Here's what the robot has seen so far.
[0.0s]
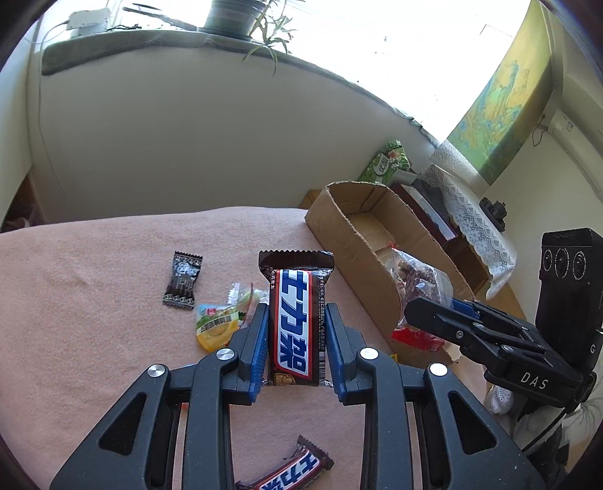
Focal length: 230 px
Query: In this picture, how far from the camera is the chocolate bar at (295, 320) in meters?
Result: 0.108
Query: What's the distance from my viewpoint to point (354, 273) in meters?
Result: 0.260
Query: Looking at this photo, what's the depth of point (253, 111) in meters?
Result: 0.524
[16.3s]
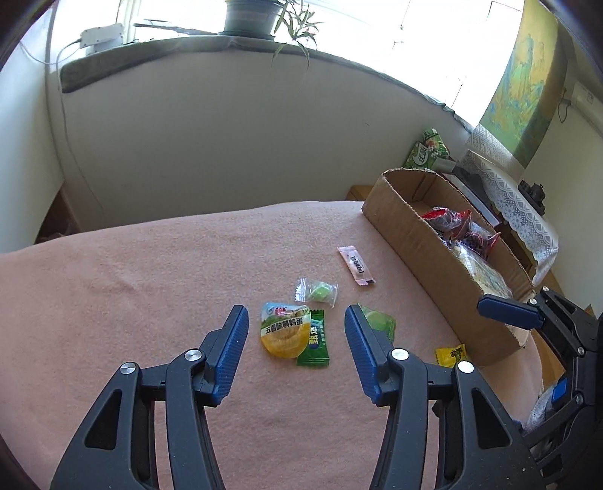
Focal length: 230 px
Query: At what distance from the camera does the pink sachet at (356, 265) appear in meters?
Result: 0.225
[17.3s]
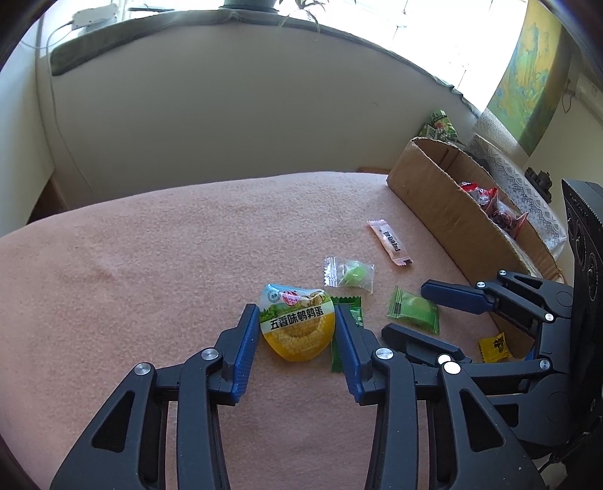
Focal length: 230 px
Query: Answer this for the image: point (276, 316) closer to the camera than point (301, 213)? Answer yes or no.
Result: Yes
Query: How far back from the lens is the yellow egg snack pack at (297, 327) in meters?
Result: 0.115
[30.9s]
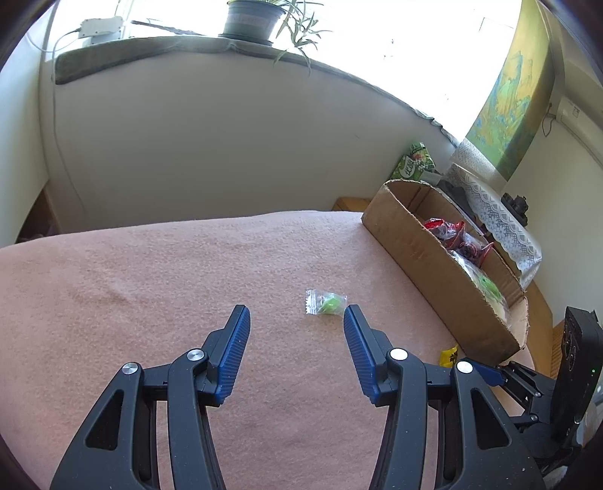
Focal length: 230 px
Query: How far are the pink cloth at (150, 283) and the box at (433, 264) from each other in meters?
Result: 0.260
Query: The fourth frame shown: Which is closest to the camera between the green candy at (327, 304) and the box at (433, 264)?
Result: green candy
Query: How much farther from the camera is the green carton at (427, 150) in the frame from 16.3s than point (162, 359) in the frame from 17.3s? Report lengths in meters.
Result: 0.601
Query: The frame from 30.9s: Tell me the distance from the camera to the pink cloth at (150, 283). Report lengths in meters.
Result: 0.150
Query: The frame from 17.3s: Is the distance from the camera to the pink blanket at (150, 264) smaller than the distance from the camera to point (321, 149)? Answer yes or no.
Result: Yes
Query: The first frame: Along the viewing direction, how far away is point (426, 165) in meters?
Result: 1.035
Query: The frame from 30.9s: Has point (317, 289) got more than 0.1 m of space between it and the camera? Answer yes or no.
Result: Yes
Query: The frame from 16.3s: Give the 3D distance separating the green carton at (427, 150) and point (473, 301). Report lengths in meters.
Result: 0.737
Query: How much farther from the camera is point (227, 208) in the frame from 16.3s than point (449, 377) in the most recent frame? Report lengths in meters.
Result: 0.639
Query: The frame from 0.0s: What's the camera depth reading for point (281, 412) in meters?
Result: 0.156
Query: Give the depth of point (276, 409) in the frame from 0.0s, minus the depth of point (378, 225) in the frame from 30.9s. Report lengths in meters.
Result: -0.112
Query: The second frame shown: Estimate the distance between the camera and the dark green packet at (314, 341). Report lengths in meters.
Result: 0.167
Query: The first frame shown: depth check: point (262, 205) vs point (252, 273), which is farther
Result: point (262, 205)
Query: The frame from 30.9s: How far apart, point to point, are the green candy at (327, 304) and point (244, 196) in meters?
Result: 0.562
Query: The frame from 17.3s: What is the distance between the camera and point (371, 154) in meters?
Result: 0.747
